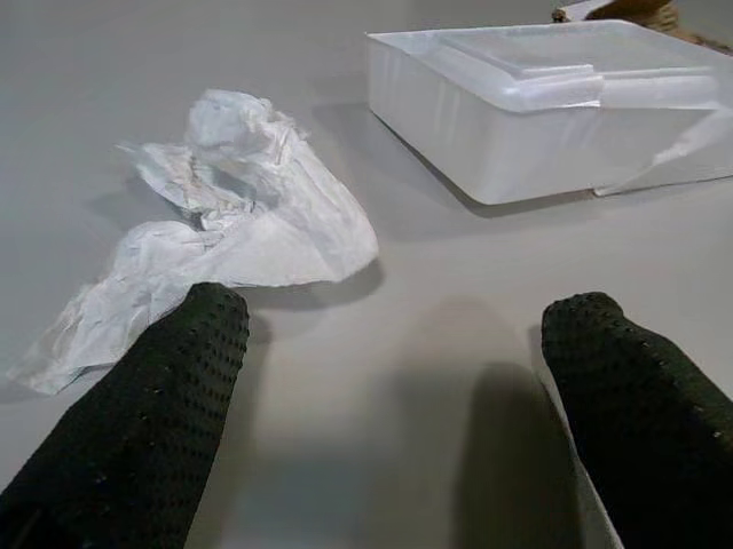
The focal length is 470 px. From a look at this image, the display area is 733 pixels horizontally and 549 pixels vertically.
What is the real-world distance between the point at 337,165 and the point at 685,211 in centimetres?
12.5

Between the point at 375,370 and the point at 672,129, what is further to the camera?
the point at 672,129

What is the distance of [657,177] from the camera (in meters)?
0.17

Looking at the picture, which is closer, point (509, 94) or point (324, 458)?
point (324, 458)

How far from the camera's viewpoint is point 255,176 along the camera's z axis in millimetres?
115

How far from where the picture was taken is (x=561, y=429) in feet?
0.31

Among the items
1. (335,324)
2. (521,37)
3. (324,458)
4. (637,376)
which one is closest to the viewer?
(637,376)

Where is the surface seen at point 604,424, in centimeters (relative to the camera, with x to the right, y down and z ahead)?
(3.9, 2.5, 7.5)

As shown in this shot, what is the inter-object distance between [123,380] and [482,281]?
0.09 metres

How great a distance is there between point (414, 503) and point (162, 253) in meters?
0.08

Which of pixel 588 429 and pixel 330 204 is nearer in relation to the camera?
pixel 588 429

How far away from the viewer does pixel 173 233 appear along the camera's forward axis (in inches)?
4.32

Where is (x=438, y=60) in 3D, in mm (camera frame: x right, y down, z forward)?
(24, -69, 150)

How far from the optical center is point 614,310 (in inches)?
3.37

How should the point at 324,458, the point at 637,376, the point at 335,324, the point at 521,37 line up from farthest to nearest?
the point at 521,37
the point at 335,324
the point at 324,458
the point at 637,376

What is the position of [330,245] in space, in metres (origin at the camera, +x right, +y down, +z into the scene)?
(-0.008, -0.006, 0.106)

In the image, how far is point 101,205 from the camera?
0.14 m

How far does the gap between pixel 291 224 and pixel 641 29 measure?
20.1cm

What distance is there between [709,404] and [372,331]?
6.9 centimetres

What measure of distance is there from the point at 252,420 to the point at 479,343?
0.06 metres

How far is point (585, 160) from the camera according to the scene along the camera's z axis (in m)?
0.14

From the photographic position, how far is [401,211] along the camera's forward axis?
0.500ft

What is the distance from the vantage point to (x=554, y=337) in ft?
0.30
